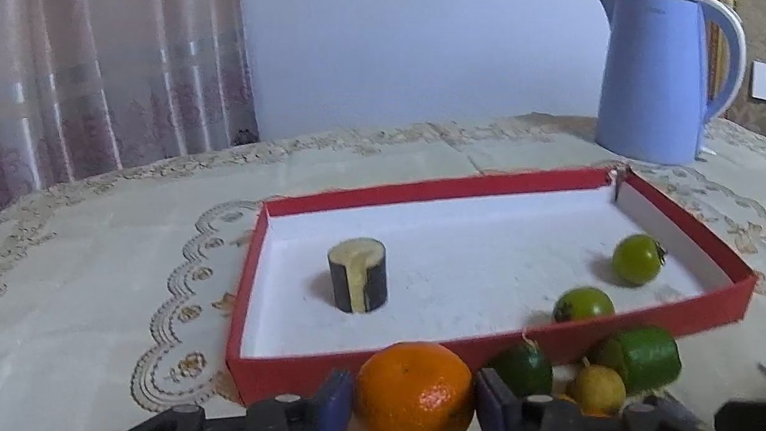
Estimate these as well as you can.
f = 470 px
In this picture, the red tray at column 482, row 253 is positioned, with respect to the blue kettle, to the left.
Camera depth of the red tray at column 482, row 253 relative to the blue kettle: closer.
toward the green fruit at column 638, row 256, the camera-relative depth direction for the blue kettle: closer
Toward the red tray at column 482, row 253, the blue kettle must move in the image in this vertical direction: down.
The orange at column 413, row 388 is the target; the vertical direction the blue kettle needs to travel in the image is down.
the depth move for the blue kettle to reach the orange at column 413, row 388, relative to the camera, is closer
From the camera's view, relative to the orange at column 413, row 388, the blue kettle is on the right.
